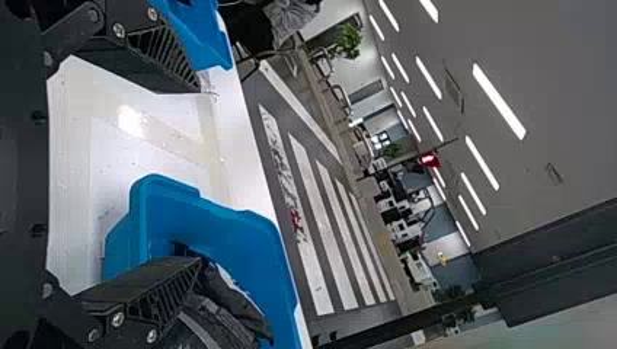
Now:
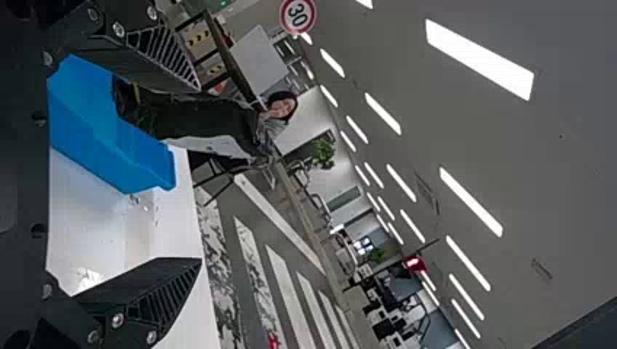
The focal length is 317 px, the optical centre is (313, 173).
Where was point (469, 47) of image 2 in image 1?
out of view
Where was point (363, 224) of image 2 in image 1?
[382, 119]
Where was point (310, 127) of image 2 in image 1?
[338, 8]
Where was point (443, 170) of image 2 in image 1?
[476, 67]
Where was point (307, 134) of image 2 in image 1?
[334, 17]
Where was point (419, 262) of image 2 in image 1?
[434, 159]
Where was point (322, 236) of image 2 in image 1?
[341, 128]
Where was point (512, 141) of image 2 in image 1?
[563, 37]
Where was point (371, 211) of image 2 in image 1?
[393, 106]
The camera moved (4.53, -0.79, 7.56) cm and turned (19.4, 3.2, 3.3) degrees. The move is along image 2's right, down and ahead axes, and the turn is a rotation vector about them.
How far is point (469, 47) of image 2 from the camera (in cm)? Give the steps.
Same point in image 1: out of view, so can't triangulate
Depth ≈ 267.0 cm
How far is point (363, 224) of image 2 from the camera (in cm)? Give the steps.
Same point in image 1: (382, 119)
Lens distortion: small
Without the rotation = (382, 119) rotated by (-19.4, -3.2, -3.3) degrees = (363, 224)
Parallax in x = 363 - 363 = 0 px, too small to triangulate
Depth ≈ 760.9 cm
